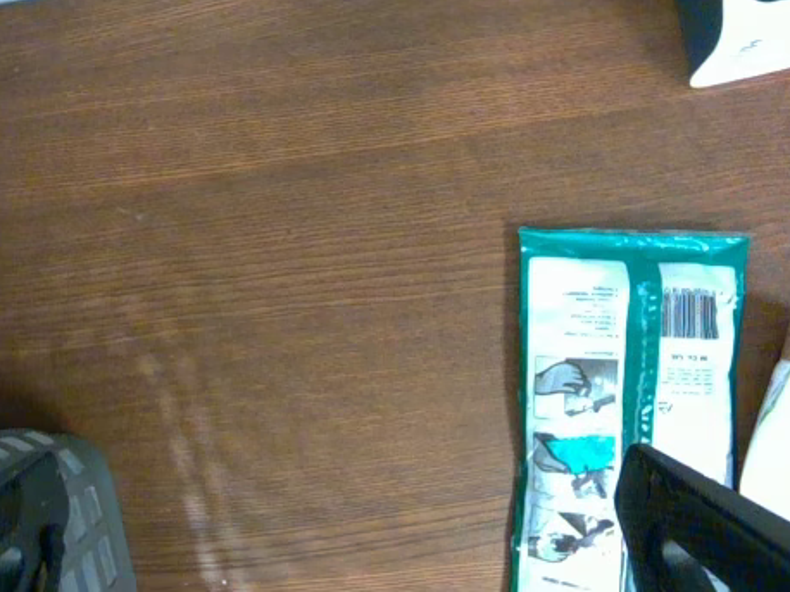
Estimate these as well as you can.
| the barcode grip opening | 33mm |
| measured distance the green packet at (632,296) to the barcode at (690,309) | 37mm |
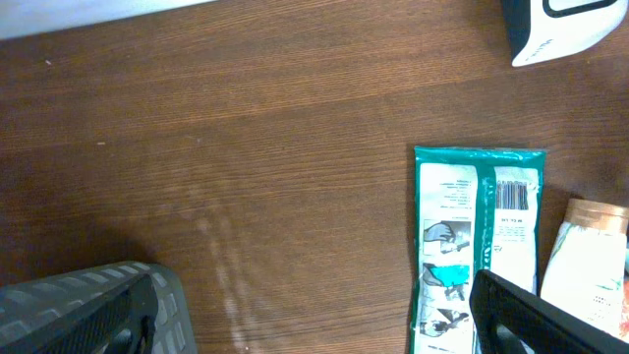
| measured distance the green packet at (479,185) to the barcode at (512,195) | 38mm |
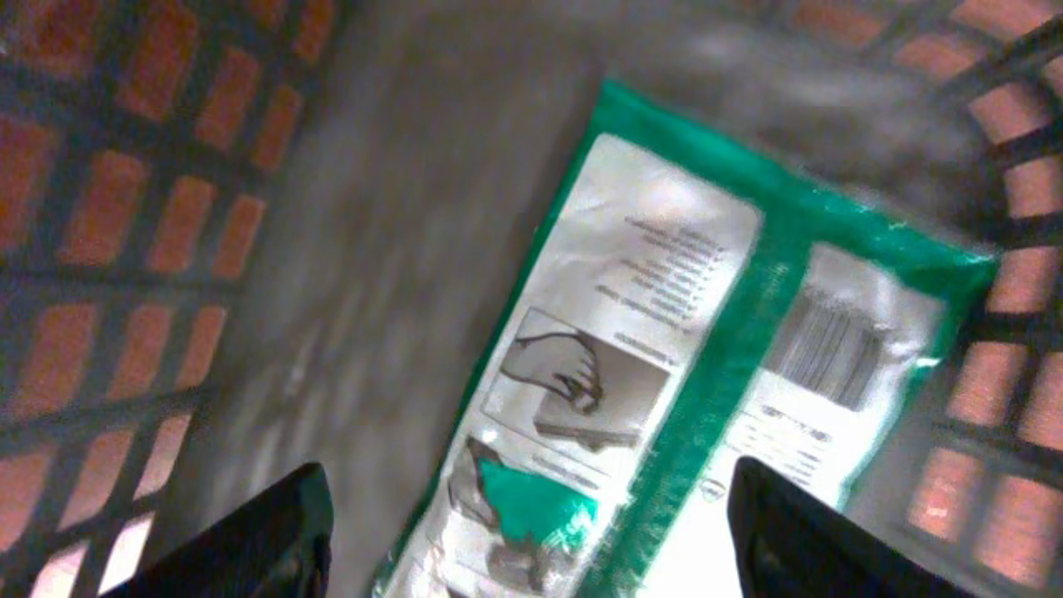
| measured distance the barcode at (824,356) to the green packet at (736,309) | 33mm |
